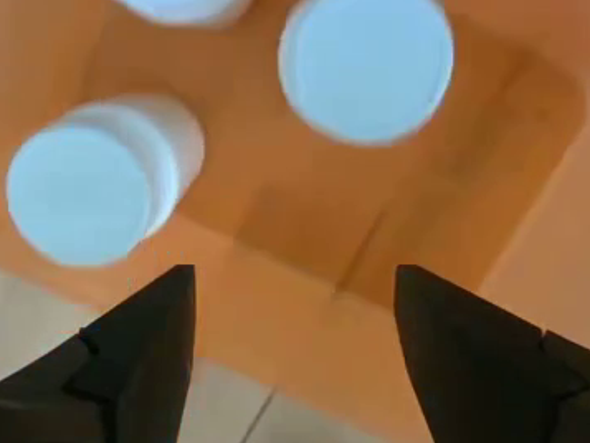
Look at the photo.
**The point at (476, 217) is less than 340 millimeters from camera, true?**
Yes

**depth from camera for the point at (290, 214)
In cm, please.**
20

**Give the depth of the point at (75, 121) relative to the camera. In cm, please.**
12

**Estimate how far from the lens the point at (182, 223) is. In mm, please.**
201

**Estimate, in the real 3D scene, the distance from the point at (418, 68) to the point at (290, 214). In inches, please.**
4

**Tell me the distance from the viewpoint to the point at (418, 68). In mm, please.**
118

